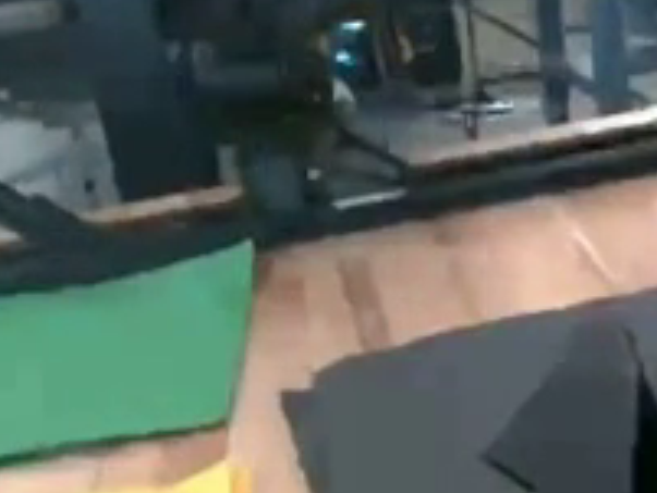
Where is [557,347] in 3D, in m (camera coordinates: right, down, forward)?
(0.112, 0.050, 0.510)

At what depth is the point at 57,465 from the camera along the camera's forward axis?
0.51 metres

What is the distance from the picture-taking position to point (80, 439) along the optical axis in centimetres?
52.1

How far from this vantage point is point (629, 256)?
1.950 feet

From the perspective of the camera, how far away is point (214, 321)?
61.6 cm

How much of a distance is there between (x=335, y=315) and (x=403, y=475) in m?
0.17

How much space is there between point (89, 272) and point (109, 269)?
1.2 cm

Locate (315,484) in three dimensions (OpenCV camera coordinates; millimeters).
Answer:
(-3, 96, 444)

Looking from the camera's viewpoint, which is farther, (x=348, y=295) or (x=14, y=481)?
(x=348, y=295)

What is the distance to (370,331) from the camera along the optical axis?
57.0cm

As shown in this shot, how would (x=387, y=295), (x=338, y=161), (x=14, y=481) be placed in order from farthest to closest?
1. (x=338, y=161)
2. (x=387, y=295)
3. (x=14, y=481)

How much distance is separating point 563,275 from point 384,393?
146 mm

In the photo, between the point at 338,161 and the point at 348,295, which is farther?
the point at 338,161

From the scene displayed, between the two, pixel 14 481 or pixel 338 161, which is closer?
pixel 14 481

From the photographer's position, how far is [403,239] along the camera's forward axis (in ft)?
2.25

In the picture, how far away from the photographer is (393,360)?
0.53m

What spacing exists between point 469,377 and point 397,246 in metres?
0.19

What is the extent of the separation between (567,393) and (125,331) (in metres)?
0.56

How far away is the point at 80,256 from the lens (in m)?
0.73

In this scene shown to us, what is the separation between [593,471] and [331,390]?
447mm

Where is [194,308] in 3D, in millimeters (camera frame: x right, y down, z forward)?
(-74, 35, 644)

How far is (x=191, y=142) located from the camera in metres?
0.73

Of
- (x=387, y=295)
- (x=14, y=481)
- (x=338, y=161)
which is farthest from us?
(x=338, y=161)
